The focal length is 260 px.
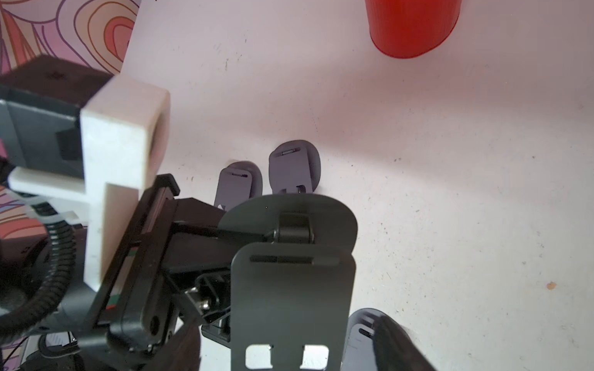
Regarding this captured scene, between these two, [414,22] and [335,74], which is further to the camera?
[335,74]

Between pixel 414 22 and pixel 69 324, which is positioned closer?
pixel 69 324

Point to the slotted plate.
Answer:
(293,304)

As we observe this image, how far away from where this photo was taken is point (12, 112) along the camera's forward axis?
0.268 feet

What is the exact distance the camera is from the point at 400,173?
1.085ft

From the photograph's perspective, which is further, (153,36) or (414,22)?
(153,36)

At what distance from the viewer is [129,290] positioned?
0.119 m

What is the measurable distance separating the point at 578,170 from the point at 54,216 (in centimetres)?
41.8

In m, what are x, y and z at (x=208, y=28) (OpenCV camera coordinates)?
(-0.172, -0.285, 0.499)

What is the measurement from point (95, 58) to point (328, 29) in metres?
0.570

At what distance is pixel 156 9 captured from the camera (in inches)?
22.49

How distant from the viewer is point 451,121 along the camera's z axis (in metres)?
0.316

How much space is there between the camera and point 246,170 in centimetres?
40.9

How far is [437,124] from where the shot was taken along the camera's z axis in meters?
0.321

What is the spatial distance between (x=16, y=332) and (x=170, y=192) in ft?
0.294

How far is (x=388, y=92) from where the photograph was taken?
1.145ft

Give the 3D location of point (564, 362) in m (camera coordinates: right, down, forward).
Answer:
(0.253, 0.156, 0.254)

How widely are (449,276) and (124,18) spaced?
0.839 metres
